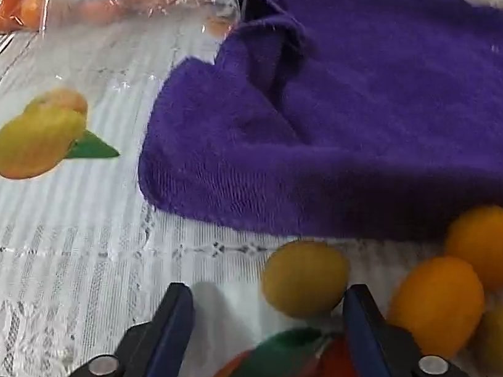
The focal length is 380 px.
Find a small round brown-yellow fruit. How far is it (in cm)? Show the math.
Position in the image: (304, 279)
Edge pixels: (296, 318), (312, 240)
Size in pixels = sqrt((312 - 296)^2 + (318 - 240)^2) = 80 px
Physical size: about 2.5 cm
Distance from the camera = focal length * physical size / size in pixels = 380 * 2.5 / 80 = 11.9 cm
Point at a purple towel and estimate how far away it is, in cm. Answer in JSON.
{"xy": [355, 106], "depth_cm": 18.8}
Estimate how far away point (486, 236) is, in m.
0.12
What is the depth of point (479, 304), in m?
0.11
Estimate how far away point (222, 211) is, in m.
0.14
